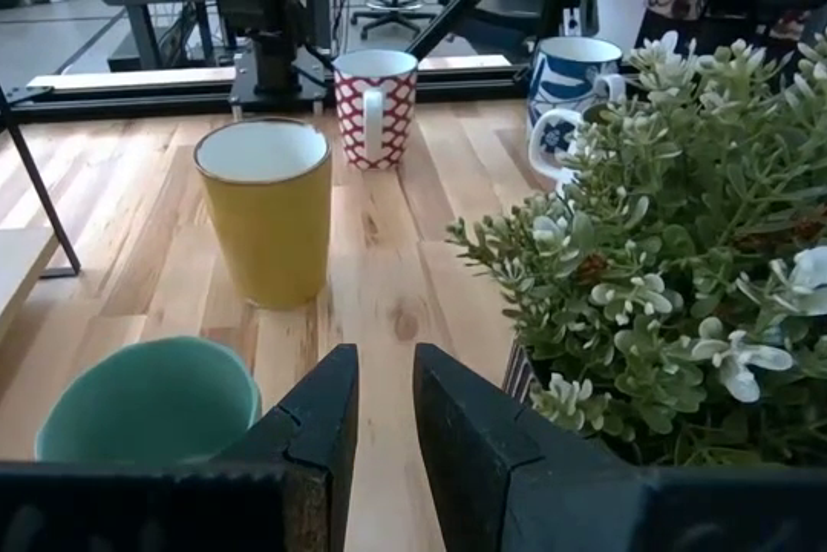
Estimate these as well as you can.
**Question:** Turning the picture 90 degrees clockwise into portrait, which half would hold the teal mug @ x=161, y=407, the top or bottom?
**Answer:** Top.

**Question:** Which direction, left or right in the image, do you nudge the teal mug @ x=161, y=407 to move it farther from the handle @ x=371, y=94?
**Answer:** Left.

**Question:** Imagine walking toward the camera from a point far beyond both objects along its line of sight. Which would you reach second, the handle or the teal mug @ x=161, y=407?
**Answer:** The teal mug.

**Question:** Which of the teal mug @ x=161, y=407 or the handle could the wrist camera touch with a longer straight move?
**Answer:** The handle.

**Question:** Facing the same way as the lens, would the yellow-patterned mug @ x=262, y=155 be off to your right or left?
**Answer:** Left.

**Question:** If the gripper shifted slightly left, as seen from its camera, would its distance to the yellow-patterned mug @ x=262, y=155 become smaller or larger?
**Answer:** Smaller.

